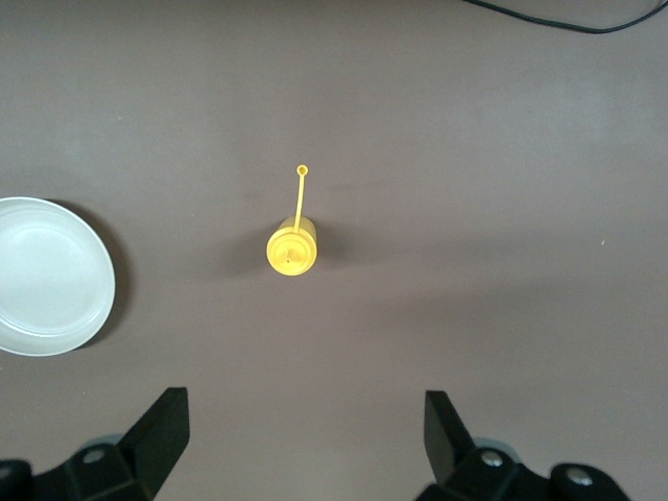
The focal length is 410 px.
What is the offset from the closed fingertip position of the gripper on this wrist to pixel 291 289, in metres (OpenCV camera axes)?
(-0.049, -0.011, 0.371)

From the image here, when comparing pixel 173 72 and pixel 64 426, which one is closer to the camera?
pixel 173 72

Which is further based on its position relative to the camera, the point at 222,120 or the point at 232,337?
the point at 232,337

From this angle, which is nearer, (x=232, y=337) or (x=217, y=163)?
(x=217, y=163)

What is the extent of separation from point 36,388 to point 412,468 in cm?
53.7

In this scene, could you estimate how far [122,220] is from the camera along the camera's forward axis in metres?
0.505

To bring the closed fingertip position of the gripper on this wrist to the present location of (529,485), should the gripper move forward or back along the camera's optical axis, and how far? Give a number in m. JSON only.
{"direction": "back", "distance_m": 0.063}

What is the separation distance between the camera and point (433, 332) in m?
0.559

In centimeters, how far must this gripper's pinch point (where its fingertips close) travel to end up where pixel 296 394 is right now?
42.3

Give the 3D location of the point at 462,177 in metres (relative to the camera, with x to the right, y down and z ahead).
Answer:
(0.164, -0.097, 0.525)

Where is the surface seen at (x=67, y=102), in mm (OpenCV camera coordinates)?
(-322, -179, 477)

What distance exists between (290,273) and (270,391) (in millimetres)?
252

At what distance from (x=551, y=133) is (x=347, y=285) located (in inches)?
13.14

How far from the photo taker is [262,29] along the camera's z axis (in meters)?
0.478

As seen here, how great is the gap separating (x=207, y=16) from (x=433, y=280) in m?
0.431

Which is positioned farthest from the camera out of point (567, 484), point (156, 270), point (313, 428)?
point (313, 428)

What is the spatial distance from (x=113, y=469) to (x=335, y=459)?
0.544 m

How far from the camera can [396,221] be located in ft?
1.731

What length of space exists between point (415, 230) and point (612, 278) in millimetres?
294

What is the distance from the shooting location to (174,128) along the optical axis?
49.1 cm

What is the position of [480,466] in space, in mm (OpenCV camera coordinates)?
(36, 54, 101)

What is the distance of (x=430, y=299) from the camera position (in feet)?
1.804

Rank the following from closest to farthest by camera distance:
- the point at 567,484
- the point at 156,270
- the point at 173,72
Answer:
1. the point at 567,484
2. the point at 173,72
3. the point at 156,270

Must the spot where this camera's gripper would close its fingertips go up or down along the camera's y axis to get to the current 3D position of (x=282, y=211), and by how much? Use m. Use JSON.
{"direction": "up", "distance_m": 0.112}

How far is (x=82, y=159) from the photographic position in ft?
1.606

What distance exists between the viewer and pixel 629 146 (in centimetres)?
53.4

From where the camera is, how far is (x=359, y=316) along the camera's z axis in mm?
547
